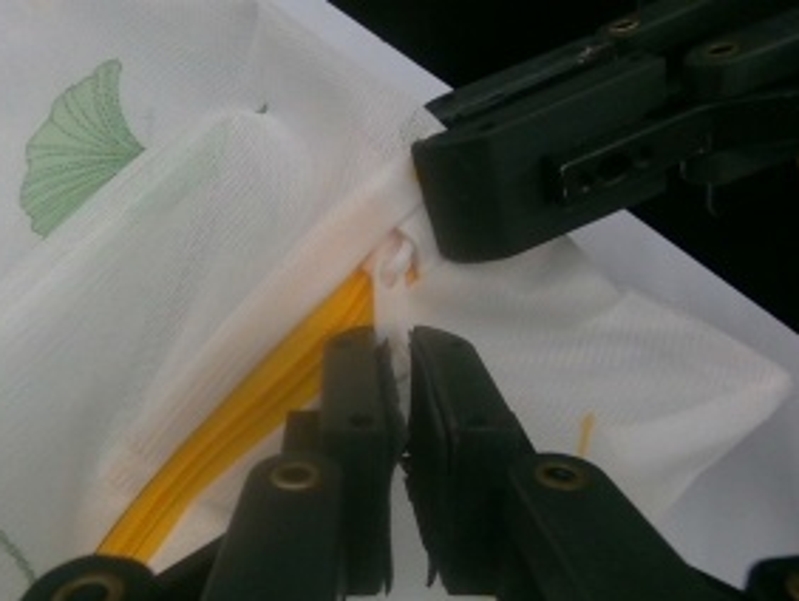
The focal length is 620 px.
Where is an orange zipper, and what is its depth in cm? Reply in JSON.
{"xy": [230, 437], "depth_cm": 12.7}
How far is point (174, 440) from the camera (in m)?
0.128
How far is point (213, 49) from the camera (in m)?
0.218
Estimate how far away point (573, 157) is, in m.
0.132
